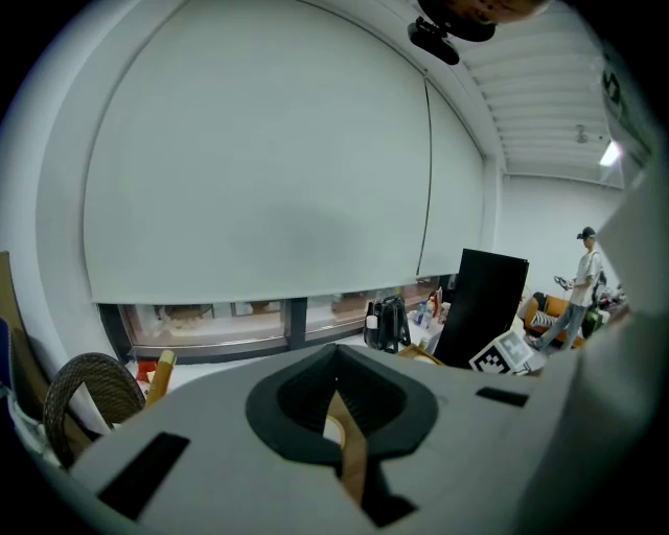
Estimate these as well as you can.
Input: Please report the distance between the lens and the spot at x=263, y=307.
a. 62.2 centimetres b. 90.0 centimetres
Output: b.
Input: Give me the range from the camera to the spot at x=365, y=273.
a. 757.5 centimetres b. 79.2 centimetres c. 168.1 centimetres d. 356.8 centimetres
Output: b.
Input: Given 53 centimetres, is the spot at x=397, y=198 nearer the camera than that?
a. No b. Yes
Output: a.
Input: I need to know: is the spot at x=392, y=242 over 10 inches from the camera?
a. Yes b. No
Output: a.
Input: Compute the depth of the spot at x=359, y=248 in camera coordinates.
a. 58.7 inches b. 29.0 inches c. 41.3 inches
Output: b.
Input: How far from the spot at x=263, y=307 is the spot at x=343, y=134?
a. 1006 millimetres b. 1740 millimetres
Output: a.
